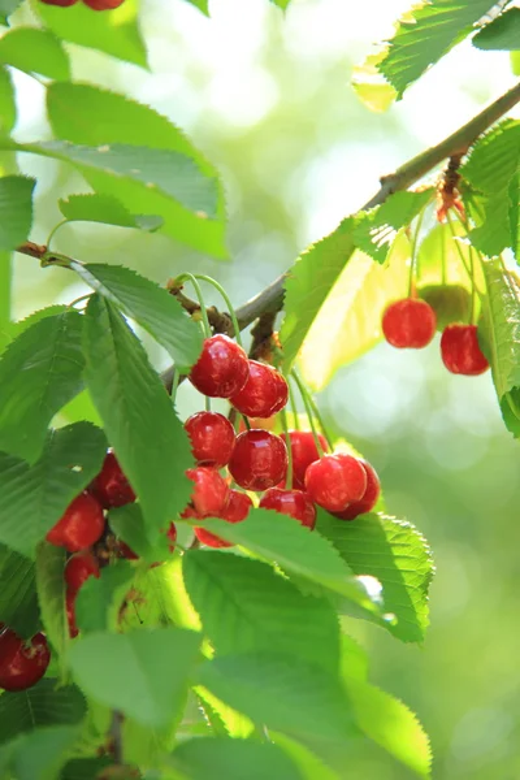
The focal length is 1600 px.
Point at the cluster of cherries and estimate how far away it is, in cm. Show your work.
Pixel: (423, 330)
Edge pixels: (385, 310), (488, 364)
Apparent size = √((488 − 385)² + (364 − 310)²) = 116 px
Actual size ≈ 4.9 cm
Depth = focal length × actual size / apparent size = 1600 × 4.9 / 116 = 67.6 cm
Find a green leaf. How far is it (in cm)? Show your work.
Pixel: (135, 416)
Edge pixels: (94, 297), (172, 518)
Apparent size = √((172 − 94)² + (518 − 297)²) = 234 px
Actual size ≈ 7.1 cm
Depth = focal length × actual size / apparent size = 1600 × 7.1 / 234 = 48.5 cm
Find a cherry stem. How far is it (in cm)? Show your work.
Pixel: (415, 251)
Edge pixels: (408, 297), (424, 208)
Apparent size = √((424 − 408)² + (297 − 208)²) = 90 px
Actual size ≈ 3.8 cm
Depth = focal length × actual size / apparent size = 1600 × 3.8 / 90 = 67.6 cm
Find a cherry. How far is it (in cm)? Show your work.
Pixel: (220, 367)
Edge pixels: (211, 397), (228, 336)
Apparent size = √((228 − 211)² + (397 − 336)²) = 63 px
Actual size ≈ 2.2 cm
Depth = focal length × actual size / apparent size = 1600 × 2.2 / 63 = 55.9 cm
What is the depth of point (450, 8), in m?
0.565
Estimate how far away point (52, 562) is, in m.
0.507
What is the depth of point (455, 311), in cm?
69.2
